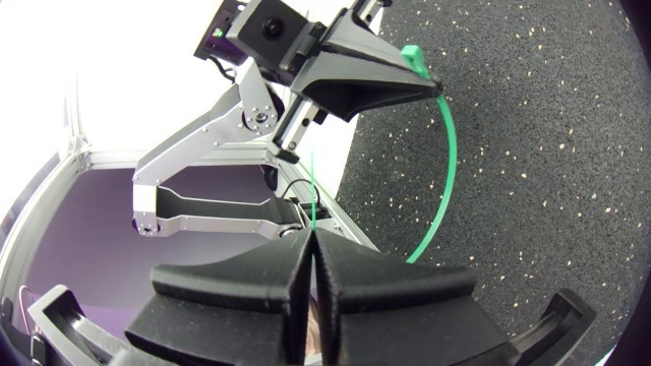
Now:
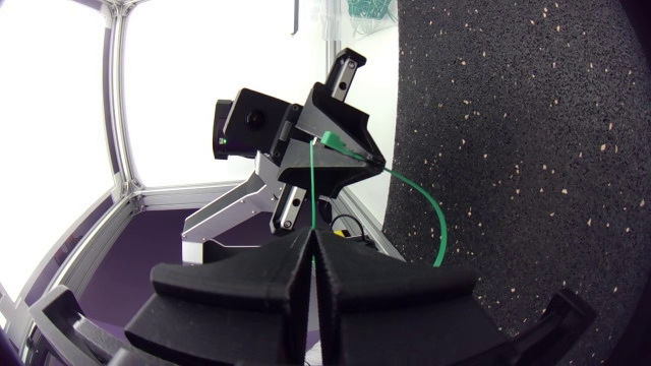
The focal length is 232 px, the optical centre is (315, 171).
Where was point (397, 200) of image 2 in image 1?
[354, 170]
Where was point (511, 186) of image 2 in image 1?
[474, 165]
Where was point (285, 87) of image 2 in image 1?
hidden
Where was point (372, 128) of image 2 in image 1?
hidden
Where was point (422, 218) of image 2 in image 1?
[381, 187]
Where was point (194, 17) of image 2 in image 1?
out of view
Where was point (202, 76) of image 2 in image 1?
[168, 27]
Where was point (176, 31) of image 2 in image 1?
out of view
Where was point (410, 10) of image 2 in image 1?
out of view
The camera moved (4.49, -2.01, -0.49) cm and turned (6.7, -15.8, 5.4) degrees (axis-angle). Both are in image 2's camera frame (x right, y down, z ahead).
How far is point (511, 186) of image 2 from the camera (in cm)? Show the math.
Same point in image 1: (474, 165)
Lens distortion: too large to triangulate
Estimated depth ≈ 17.8 cm
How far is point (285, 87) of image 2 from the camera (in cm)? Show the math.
Same point in image 1: hidden, so can't triangulate
Estimated depth ≈ 70.0 cm
